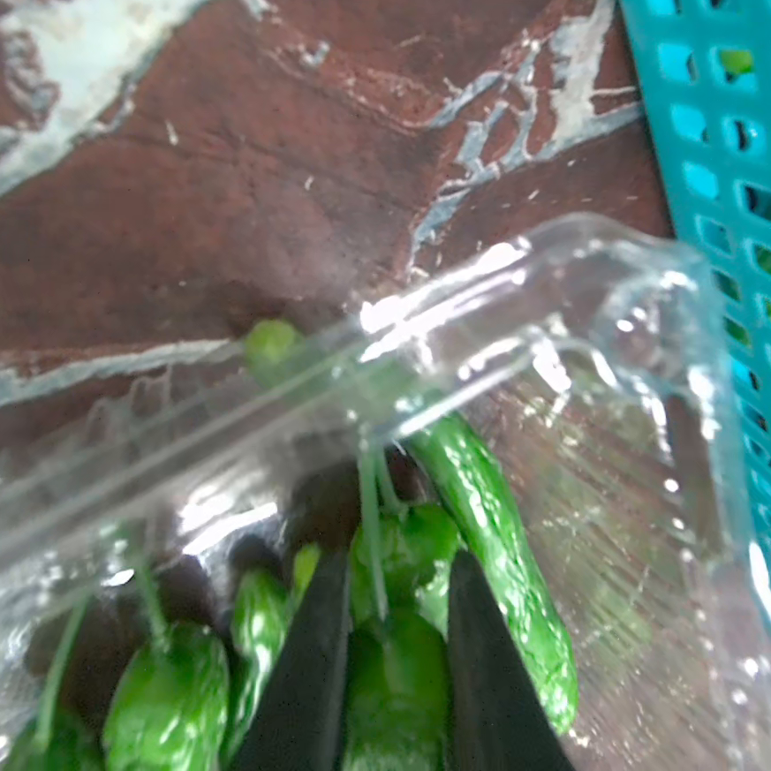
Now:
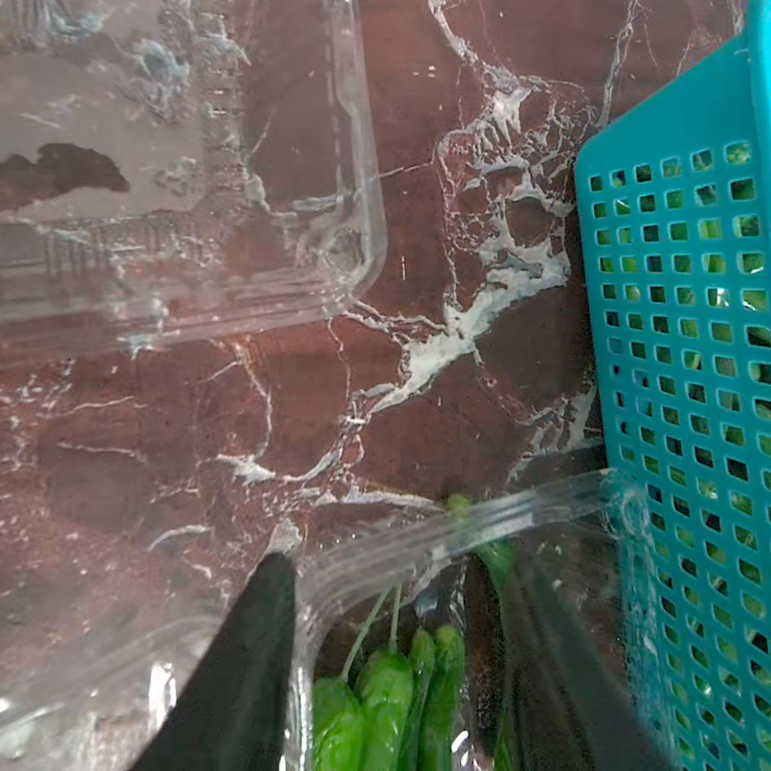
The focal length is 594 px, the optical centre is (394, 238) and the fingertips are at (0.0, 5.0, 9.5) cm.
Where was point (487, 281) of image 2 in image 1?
out of view
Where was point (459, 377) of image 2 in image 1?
[214, 63]
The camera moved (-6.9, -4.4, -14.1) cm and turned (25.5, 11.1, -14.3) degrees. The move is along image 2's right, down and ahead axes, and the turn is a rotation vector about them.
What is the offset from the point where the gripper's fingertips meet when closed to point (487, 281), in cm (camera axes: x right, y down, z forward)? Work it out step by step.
Same point in image 1: out of view, so can't triangulate
Depth ~ 24.1 cm
Right of the camera = (x - centre x) * depth / focal length = (487 - 394) * 24.1 / 594 = 3.8 cm
Down from the camera = (y - centre y) * depth / focal length = (281 - 238) * 24.1 / 594 = 1.7 cm
Offset = (right, down, depth) - fingertips = (3.8, 1.7, 24.1) - (0.0, 5.0, 9.5) = (3.8, -3.3, 14.6) cm
Between the fingers? no
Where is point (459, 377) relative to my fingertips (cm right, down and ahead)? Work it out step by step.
Same point in image 1: (214, 63)
Lens distortion: small
Corrected for the turn = (214, 63) rotated by (-25.5, -11.1, 14.3) degrees = (109, 273)
Disparity in x = 109 - 459 = -350 px
Pixels from centre = 109 - 394 = -285 px
Depth = (focal length * move right - pixels from centre * move ahead) / disparity = (594 * (-6.9) - (-285) * (-14.1)) / (-350) = (-4098.6 - 4018.5) / (-350) = -8117.1 / (-350) = 23.2 cm
Right of the camera ~ 2.5 cm
Down from the camera ~ 5.1 cm
Offset = (right, down, depth) - fingertips = (2.5, 5.1, 23.2) - (0.0, 5.0, 9.5) = (2.5, 0.1, 13.7) cm
Between the fingers? no
